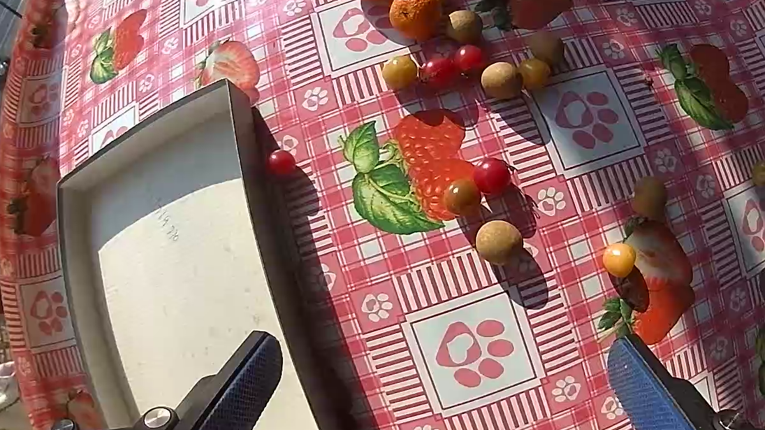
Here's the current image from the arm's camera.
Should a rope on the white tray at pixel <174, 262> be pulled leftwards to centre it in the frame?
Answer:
no
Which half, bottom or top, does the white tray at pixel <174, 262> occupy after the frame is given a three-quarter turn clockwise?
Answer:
bottom
